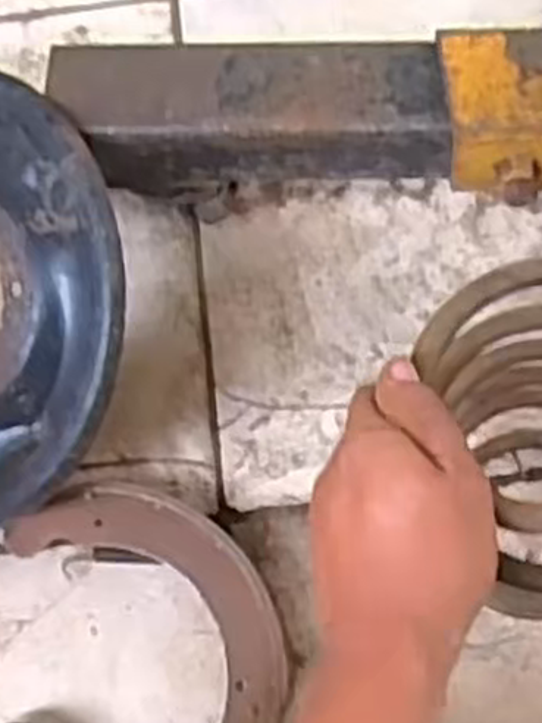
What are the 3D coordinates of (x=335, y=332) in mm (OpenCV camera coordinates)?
(45, -20, 752)

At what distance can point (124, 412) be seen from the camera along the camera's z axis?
2.472 ft

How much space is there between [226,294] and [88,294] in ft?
0.514

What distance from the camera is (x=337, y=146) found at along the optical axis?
63.2 centimetres

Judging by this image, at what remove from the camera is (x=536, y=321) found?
0.493 m

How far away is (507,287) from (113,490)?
1.140 feet

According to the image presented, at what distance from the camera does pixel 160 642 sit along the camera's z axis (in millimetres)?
709

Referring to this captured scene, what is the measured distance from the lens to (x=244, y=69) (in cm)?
63.5

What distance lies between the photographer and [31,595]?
730mm

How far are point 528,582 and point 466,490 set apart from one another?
86 mm

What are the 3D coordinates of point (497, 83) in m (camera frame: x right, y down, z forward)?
(0.127, -0.156, 0.608)

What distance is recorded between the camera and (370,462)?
0.400 metres

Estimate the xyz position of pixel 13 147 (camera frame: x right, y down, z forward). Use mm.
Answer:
(-148, -125, 664)

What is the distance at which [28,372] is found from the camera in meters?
0.667

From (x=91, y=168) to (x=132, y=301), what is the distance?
178 millimetres

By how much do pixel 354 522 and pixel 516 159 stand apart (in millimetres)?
304

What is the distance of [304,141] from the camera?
627mm

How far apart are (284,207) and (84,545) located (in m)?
0.268
